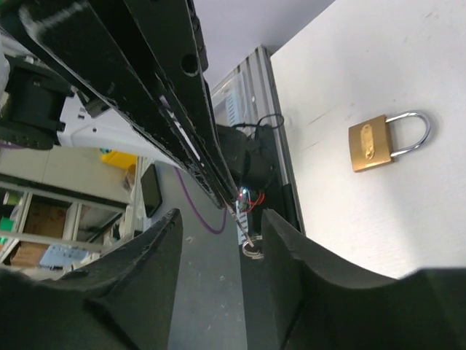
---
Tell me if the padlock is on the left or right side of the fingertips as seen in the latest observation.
Right

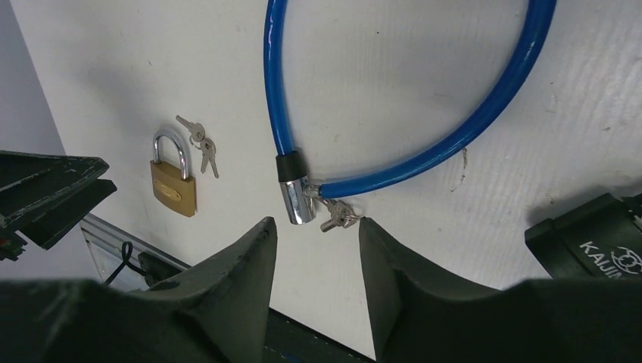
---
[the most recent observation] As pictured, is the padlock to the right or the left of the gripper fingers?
Left

